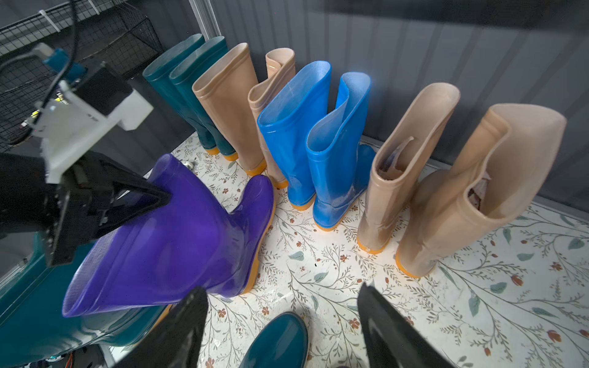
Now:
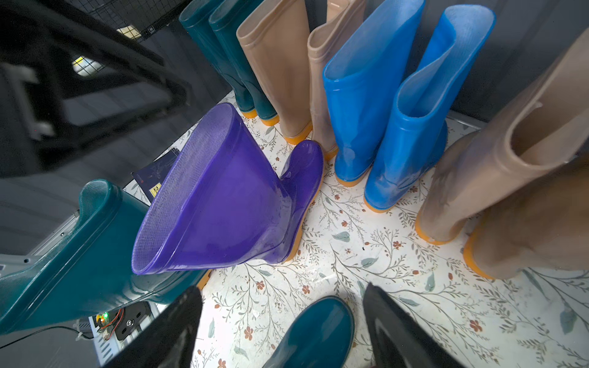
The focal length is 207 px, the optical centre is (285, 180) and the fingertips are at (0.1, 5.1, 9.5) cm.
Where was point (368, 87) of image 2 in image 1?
[296, 128]
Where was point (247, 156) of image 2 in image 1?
[188, 197]
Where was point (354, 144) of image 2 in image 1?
[296, 174]
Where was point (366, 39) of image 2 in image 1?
[293, 93]
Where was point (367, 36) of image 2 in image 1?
[293, 91]
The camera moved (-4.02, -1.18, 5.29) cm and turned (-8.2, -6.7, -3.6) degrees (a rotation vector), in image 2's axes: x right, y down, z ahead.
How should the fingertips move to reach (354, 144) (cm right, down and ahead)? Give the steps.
Same point in image 1: (296, 174)
Lens distortion: small
Corrected for the turn = (296, 174) rotated by (8.2, 6.7, 3.6) degrees = (322, 145)
Parallax in x = 322 - 354 = -32 px
Pixels from centre = 322 - 285 = 37 px
Depth = (focal length * move right - pixels from centre * move ahead) / parallax = (207 * (-4.02) - 37 * 5.29) / (-32) = (-832.14 - 195.73) / (-32) = -1027.87 / (-32) = 32.1 cm
Right of the camera ≈ 10.8 cm
Down from the camera ≈ -5.2 cm
From the fingertips = (right, down, depth) - fingertips = (10.8, -5.2, 32.1) - (0.1, 5.1, 9.5) = (10.7, -10.3, 22.6) cm
Would the fingertips close on that exact spot? no
